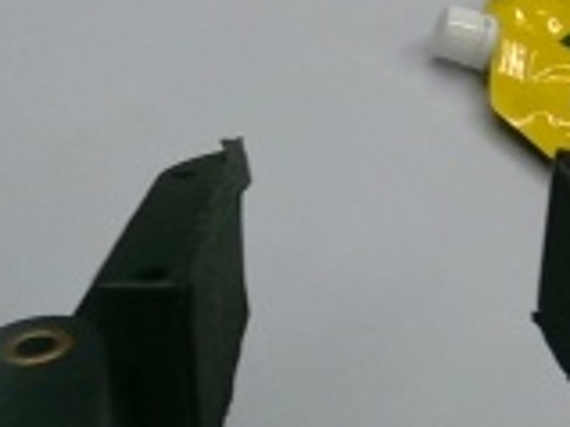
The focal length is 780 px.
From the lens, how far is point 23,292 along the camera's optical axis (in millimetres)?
222

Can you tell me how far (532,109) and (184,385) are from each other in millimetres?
231

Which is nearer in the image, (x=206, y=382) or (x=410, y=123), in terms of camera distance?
(x=206, y=382)

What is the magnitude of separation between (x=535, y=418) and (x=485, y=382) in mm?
17

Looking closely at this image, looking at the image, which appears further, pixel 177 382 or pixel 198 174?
pixel 198 174

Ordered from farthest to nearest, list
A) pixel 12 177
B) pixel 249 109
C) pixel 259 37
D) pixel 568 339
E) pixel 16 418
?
pixel 259 37
pixel 249 109
pixel 12 177
pixel 568 339
pixel 16 418

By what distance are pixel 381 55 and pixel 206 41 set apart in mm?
69

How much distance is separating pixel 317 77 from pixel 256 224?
0.254ft

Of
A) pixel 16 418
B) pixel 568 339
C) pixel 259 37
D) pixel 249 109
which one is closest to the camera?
pixel 16 418

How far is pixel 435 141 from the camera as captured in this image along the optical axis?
28.1cm

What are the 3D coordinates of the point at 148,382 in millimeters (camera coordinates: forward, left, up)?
(83, 14, -18)

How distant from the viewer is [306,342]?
0.721ft

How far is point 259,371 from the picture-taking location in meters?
0.212

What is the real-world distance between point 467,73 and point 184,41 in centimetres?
11.2

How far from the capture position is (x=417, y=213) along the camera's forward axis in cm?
25.8

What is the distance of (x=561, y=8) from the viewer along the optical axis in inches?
12.81

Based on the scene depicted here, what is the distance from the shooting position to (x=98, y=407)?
6.9 centimetres

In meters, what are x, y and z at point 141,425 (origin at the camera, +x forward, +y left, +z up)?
(0.084, 0.015, -0.023)

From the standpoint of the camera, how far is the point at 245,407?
205 mm

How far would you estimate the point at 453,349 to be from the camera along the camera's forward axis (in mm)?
223

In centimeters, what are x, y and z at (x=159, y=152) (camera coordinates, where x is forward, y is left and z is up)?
(26.3, 4.1, 2.0)

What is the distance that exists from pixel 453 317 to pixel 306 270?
0.153ft

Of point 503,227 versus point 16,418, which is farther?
point 503,227
